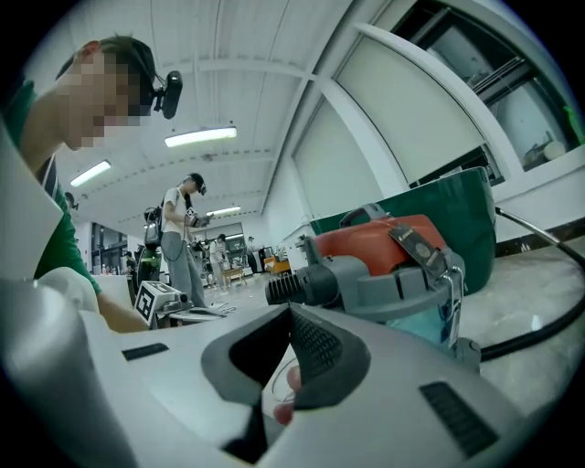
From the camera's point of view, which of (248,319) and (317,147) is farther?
(317,147)

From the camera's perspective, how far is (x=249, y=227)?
487.2cm

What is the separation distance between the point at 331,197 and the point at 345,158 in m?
0.61

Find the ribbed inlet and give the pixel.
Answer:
(293, 287)

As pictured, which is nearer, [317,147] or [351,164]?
[351,164]

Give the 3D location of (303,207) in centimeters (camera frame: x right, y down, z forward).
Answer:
(21.3, -58.9, 259.1)

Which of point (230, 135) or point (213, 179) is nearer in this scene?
point (230, 135)

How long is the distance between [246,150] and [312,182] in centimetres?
164.3

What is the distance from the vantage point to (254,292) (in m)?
2.06

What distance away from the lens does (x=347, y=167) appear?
62.55 inches

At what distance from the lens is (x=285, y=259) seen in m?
2.82

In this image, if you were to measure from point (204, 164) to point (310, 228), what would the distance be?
254.3 cm

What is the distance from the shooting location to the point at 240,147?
98.22 inches

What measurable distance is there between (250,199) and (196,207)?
6.249 feet

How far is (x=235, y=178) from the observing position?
348.9 centimetres

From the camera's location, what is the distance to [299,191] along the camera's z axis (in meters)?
2.64

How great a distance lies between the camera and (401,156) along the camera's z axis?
968 mm

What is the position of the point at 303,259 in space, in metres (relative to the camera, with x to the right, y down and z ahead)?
(0.153, 0.294, 1.878)
